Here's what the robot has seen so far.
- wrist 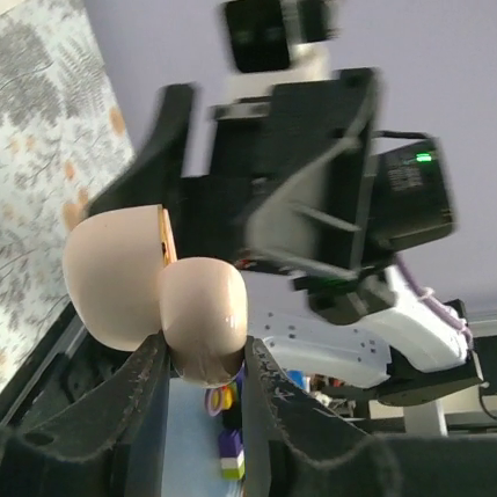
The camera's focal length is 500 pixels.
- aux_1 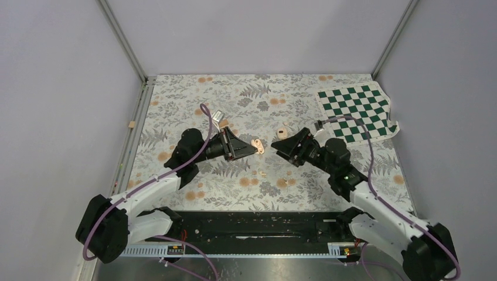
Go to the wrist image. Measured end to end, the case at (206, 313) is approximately 0.035 metres.
